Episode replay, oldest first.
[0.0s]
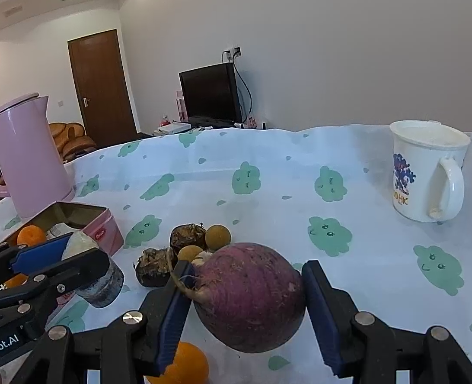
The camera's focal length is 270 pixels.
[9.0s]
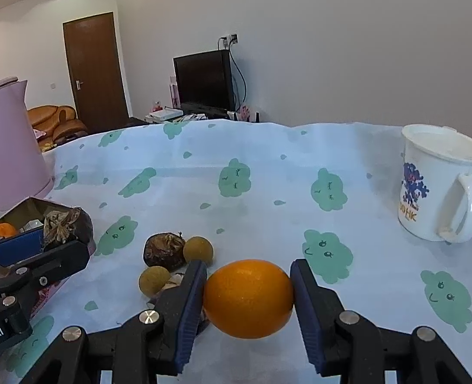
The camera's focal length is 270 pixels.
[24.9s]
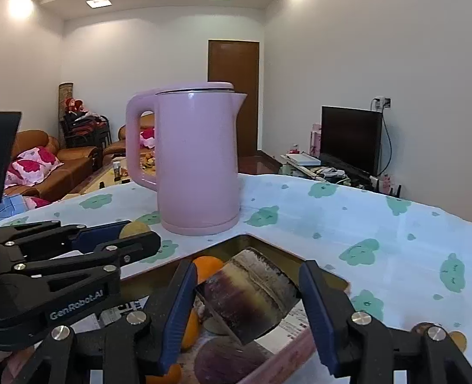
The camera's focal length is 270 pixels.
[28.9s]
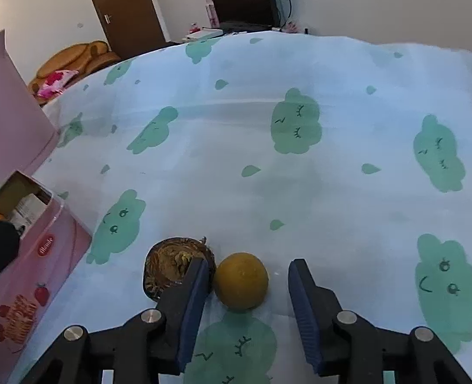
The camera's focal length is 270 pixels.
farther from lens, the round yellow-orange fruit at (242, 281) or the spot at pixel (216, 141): The spot at pixel (216, 141)
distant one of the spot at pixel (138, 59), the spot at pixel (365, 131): The spot at pixel (138, 59)
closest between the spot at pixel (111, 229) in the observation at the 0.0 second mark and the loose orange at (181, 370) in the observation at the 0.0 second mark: The loose orange at (181, 370) in the observation at the 0.0 second mark
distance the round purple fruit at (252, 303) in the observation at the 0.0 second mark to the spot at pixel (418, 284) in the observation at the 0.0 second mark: 16.9 centimeters
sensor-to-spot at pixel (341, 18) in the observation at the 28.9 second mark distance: 107.7 centimeters
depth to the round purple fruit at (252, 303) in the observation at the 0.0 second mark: 9.1 centimeters
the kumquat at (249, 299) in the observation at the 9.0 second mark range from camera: 9.8 centimeters
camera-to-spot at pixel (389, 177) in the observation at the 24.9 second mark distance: 159.6 centimeters
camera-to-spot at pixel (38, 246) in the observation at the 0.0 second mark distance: 14.5 centimeters
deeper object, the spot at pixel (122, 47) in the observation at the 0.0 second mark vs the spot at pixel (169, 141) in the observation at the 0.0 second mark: The spot at pixel (122, 47) in the observation at the 0.0 second mark
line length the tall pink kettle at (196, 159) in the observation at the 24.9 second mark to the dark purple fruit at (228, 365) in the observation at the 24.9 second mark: 28.7 centimeters
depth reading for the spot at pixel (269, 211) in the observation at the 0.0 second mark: 31.4 centimeters
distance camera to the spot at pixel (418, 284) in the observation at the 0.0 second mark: 17.1 centimeters
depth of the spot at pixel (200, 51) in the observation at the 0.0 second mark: 208.8 centimeters
